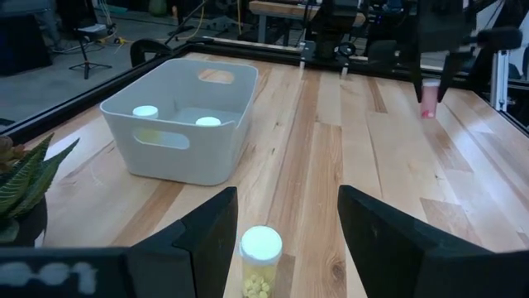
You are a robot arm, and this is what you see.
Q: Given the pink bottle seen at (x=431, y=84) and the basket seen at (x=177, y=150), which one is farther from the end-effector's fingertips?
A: pink bottle
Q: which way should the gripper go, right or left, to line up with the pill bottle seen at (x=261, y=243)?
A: left
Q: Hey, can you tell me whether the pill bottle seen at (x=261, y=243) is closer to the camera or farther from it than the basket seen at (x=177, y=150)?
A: closer
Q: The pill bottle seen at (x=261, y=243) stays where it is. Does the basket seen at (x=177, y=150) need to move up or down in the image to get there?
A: down
